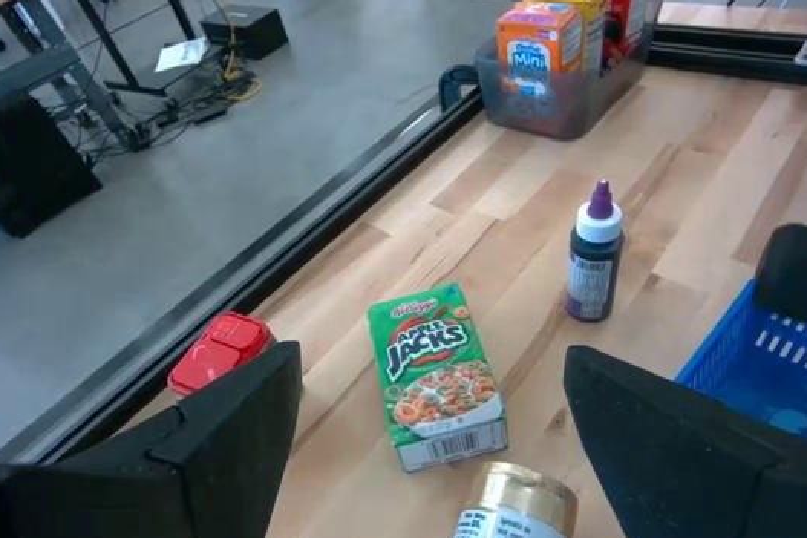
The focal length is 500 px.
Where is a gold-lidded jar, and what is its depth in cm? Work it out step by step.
Location: (516, 511)
Opposite edges: (469, 505), (576, 505)
Apparent span = 576 − 469 = 107 px
Physical span ≈ 5.8 cm
Distance = focal length × physical span ÷ apparent span = 500 × 5.8 ÷ 107 = 27.1 cm
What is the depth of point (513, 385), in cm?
36.6
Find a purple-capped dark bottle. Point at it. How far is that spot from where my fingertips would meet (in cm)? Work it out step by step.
Where the fingertips would meet: at (434, 362), depth ≈ 11.0 cm
Purple-capped dark bottle: at (591, 253), depth ≈ 33.5 cm
Forward = object depth − fingertip depth = 33.5 − 11.0 = 22.5 cm
Right of the fingertips ≈ 12.7 cm
Down from the fingertips ≈ -3.4 cm
Distance = √(forward² + right² + down²) = √(22.5² + 12.7² + (-3.4)²) = 26.1 cm
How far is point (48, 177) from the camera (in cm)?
251.8
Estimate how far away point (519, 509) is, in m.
0.255
